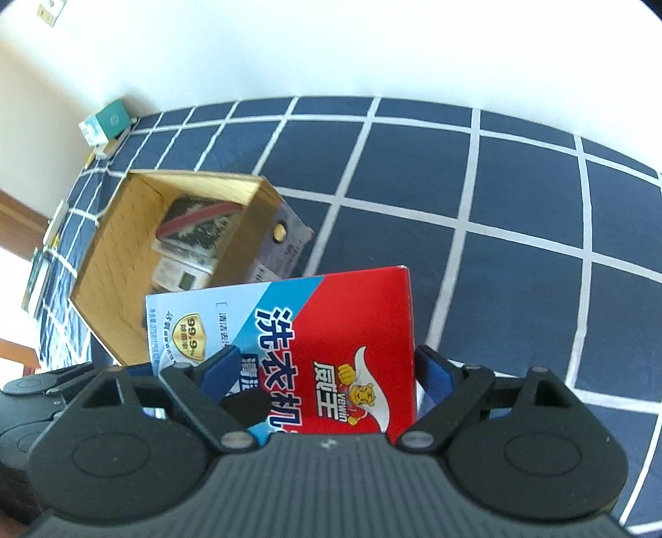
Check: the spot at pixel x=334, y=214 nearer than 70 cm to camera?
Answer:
yes
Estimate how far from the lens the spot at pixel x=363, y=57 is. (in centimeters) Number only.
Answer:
35
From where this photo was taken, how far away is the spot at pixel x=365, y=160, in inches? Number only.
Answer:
15
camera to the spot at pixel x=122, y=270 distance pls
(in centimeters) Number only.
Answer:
46
